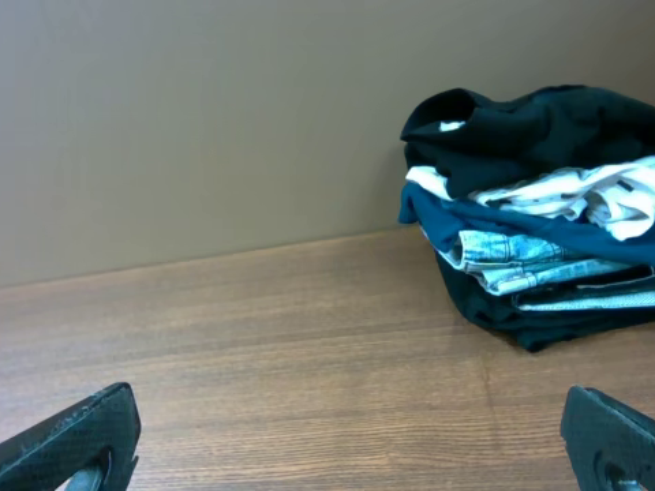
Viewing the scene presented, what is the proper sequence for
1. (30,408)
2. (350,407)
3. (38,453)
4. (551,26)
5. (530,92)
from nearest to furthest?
1. (38,453)
2. (350,407)
3. (30,408)
4. (551,26)
5. (530,92)

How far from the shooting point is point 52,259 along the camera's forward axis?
2.306 ft

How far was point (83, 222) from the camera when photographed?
66.6 centimetres

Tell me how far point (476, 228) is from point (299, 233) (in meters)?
0.31

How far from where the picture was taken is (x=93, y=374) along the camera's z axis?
0.47 meters

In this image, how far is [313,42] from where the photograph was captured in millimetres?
516

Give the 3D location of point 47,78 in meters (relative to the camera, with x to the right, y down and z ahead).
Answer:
(-0.344, -0.206, 0.567)

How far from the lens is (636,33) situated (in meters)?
0.48

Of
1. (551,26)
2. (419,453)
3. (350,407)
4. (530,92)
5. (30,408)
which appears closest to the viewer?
(419,453)

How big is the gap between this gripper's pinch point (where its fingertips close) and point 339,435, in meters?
0.25

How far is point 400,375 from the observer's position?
0.36m

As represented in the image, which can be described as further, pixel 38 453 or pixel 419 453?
pixel 419 453

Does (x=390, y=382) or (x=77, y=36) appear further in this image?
(x=77, y=36)

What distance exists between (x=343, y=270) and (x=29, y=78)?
0.45 meters

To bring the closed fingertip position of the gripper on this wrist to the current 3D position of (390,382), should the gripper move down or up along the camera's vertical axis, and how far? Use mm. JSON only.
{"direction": "down", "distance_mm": 78}

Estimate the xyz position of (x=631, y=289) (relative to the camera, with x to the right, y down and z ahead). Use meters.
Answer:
(0.252, 0.037, 0.348)

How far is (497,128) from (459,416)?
0.24 metres

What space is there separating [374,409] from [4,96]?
59.4 centimetres

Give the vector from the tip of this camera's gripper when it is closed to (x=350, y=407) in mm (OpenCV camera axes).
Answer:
(11, 92, 251)

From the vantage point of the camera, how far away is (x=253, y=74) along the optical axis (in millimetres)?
540

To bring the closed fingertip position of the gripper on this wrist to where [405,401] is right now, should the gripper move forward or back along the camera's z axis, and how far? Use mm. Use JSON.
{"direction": "forward", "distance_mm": 244}

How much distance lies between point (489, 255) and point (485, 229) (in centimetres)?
2.6

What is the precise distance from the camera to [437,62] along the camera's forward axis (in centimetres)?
51.3

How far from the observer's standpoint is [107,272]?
0.71 meters

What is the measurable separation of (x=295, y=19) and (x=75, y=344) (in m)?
0.45

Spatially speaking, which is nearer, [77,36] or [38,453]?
[38,453]

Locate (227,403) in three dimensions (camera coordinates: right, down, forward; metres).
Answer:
(-0.084, 0.134, 0.384)
